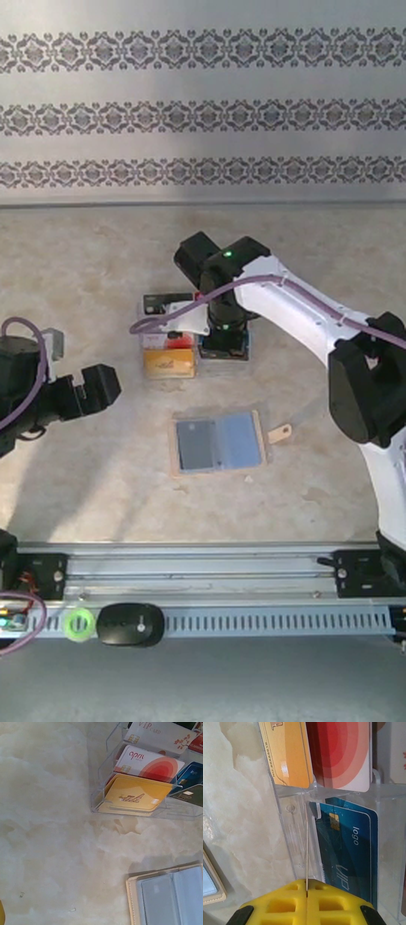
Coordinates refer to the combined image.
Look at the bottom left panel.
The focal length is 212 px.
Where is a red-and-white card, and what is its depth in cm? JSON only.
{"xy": [149, 762], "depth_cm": 23.5}
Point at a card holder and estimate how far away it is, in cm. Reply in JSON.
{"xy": [169, 908], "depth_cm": 28.7}
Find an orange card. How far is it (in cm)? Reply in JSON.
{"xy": [134, 795], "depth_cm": 25.5}
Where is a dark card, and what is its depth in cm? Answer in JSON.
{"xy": [195, 795], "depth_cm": 28.0}
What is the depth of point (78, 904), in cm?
23.3
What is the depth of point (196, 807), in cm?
37.2
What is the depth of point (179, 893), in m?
0.30
